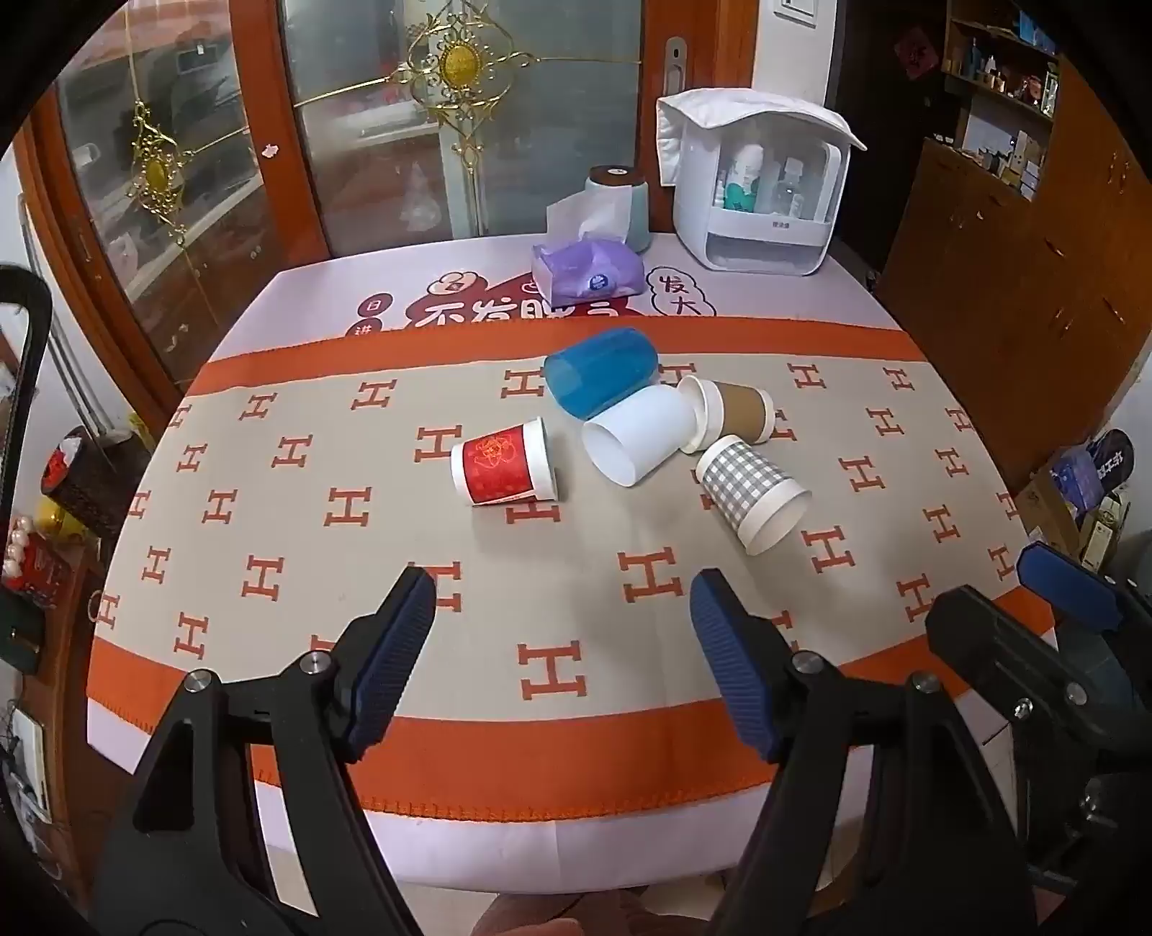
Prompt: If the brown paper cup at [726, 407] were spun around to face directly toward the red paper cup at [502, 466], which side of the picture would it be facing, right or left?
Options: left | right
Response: left

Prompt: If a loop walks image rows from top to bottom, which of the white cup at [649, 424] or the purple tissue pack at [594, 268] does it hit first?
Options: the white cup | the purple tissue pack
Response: the purple tissue pack

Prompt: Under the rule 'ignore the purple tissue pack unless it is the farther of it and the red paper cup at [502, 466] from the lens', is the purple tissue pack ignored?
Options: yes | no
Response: no

